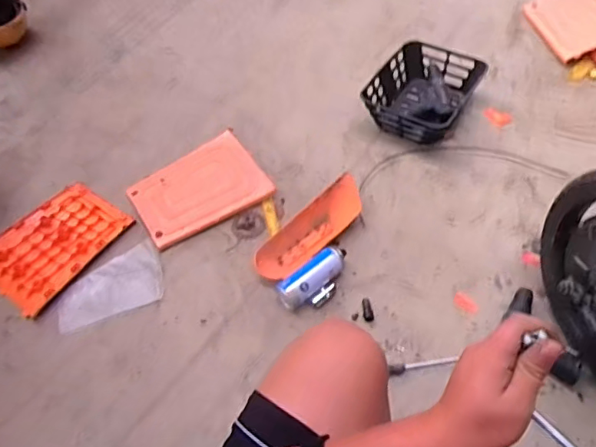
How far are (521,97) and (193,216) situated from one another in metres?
1.06

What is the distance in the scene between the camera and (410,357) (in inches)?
43.29

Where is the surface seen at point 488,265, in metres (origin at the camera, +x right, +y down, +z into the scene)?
(0.460, 0.101, 1.229)

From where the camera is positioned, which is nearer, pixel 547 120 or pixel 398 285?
pixel 398 285

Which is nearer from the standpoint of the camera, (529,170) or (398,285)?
(398,285)

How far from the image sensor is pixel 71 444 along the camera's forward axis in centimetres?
101.2

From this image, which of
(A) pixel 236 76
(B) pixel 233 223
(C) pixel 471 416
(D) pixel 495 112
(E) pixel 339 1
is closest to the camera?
(C) pixel 471 416

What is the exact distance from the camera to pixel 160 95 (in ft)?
5.55

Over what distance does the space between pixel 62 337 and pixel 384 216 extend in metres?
0.81

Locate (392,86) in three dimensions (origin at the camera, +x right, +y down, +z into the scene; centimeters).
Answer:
(28.8, -41.9, 157.1)

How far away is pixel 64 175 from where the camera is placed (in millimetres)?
1435

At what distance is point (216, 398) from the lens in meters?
1.05

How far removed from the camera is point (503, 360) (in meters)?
0.41

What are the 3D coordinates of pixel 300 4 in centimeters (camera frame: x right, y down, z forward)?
(1.1, -85.9, 202.6)

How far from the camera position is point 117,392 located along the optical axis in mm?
1102

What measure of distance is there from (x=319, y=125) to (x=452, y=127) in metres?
0.39

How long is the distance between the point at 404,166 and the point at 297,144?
0.32m

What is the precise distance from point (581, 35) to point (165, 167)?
56.12 inches

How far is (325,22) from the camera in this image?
1.95m

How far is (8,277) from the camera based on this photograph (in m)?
1.22

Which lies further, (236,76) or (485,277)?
(236,76)

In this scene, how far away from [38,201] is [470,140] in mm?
1201

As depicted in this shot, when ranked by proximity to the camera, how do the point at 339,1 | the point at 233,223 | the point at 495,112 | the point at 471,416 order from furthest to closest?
the point at 339,1, the point at 495,112, the point at 233,223, the point at 471,416
